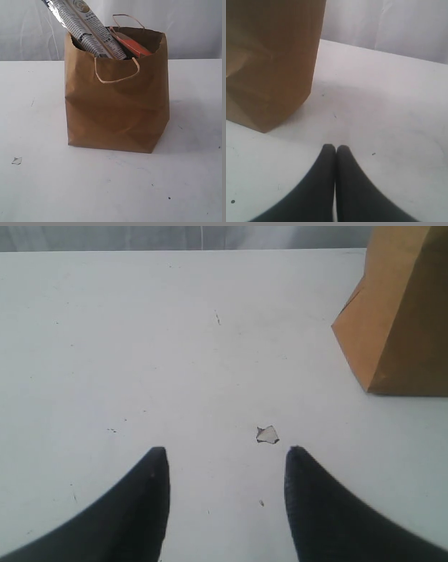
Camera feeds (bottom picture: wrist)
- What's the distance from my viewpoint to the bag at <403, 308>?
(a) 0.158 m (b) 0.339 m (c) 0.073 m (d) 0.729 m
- b
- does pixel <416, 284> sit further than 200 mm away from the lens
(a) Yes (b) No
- a
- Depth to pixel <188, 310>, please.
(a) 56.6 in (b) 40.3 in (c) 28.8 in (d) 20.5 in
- d
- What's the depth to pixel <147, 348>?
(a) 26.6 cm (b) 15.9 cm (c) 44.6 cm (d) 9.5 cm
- c
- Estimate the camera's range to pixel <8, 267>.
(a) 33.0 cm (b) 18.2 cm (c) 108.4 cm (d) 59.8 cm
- d
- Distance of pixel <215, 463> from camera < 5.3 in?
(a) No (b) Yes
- a
